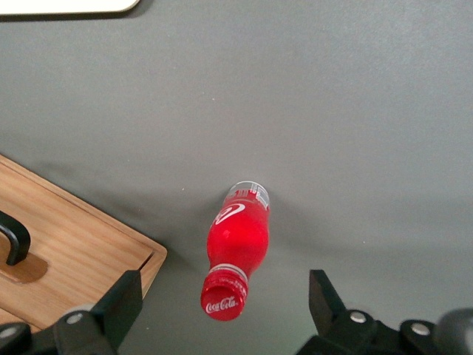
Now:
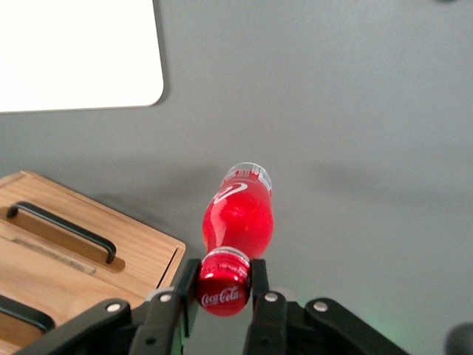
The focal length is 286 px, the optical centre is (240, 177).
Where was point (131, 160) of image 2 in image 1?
[92, 108]
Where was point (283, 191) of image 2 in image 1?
[326, 167]
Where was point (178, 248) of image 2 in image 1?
[154, 254]
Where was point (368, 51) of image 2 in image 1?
out of view
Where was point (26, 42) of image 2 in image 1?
out of view
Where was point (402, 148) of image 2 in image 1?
out of view
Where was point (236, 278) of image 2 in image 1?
moved
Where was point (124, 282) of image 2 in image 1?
[31, 304]
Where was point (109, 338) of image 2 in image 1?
on the gripper
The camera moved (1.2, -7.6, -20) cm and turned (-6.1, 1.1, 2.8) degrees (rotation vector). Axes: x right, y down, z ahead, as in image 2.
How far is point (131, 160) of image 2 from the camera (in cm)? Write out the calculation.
Same point in image 1: (92, 108)
Lens distortion: small
Without the rotation = (92, 108) rotated by (6.1, -1.1, -2.8) degrees = (76, 82)
Shift in y = 82 − 160 = -78 px
Pixels from centre = 82 − 177 = -95 px
Depth = (focal length × move down − pixels from centre × move ahead) / shift = (286 × (-7.6) − (-95) × (-20)) / (-78) = (-2173.6 − 1900) / (-78) = -4073.6 / (-78) = 52.2 cm
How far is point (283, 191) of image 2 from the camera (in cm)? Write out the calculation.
Same point in image 1: (326, 167)
Lens distortion: small
Without the rotation = (326, 167) rotated by (6.1, -1.1, -2.8) degrees = (320, 132)
Shift in y = 132 − 191 = -59 px
Pixels from centre = 132 − 177 = -45 px
Depth = (focal length × move down − pixels from centre × move ahead) / shift = (286 × (-7.6) − (-45) × (-20)) / (-59) = (-2173.6 − 900) / (-59) = -3073.6 / (-59) = 52.1 cm
